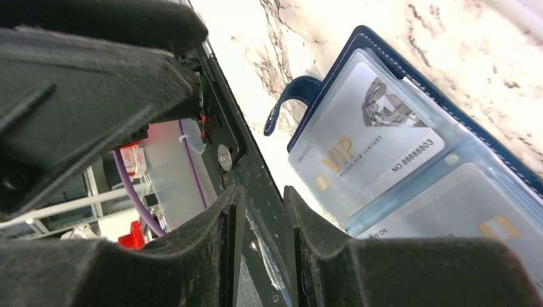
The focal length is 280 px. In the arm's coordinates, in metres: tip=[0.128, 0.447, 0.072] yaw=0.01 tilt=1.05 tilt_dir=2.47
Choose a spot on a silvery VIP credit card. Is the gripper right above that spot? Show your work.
Silvery VIP credit card: pixel (365, 141)
Where the gripper would land: (321, 172)
Gap right in the image ≈ 0.030 m
Gap up in the image ≈ 0.027 m
Image right, in the arm's axes = (cos(yaw), sin(yaw)) = (cos(0.01), sin(0.01)) = (1.000, 0.010)
Image up, in the arm's axes = (-sin(yaw), cos(yaw)) = (-0.010, 1.000)
Move = gap right × image right + gap up × image up = 0.030 × (1.000, 0.010) + 0.027 × (-0.010, 1.000) = (0.030, 0.027) m
Goal = tip + move = (0.128, 0.447) + (0.030, 0.027) = (0.158, 0.474) m
Distance to move = √(0.030² + 0.027²) = 0.040 m
Lined up (within 0.02 m)? 0.040 ≥ 0.02, so no
